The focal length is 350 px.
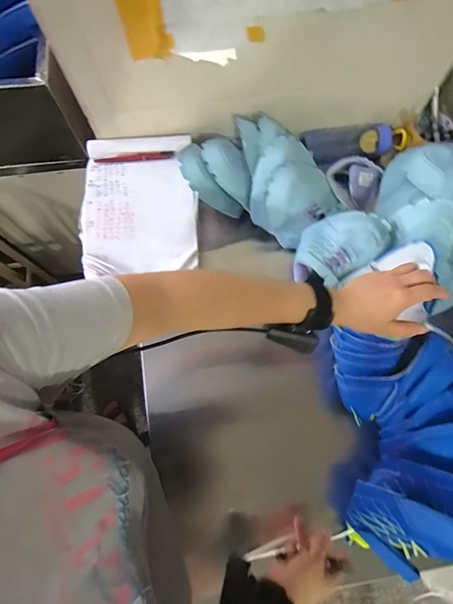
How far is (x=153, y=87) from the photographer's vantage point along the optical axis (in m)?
0.578

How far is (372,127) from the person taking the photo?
2.333ft

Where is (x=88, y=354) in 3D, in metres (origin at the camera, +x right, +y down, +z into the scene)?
(-0.117, 0.044, 0.295)

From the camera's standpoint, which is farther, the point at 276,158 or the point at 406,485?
the point at 276,158

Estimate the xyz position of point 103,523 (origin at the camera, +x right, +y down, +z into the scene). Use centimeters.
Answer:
(-8.4, 15.2, 23.9)

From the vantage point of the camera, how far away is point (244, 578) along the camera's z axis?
17.85 inches

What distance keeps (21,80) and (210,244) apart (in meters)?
0.464

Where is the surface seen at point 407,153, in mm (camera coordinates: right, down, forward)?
(353, -290, 676)

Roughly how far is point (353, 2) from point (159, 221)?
0.414 m

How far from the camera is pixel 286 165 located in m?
0.597

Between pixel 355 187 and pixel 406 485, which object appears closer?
pixel 406 485

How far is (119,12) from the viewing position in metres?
0.461

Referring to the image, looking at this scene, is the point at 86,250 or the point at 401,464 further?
the point at 86,250

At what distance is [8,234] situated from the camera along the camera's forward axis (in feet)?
3.672

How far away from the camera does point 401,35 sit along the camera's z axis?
0.530m

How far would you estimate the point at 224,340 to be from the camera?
791 mm

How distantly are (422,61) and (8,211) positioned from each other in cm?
106.1

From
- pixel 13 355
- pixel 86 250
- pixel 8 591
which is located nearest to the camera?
pixel 8 591

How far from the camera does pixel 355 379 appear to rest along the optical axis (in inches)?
20.80

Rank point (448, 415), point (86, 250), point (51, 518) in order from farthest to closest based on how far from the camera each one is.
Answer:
point (86, 250)
point (448, 415)
point (51, 518)

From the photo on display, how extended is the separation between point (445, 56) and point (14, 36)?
2.546ft

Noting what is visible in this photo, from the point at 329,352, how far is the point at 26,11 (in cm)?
84.2

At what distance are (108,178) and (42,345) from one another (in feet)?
1.511
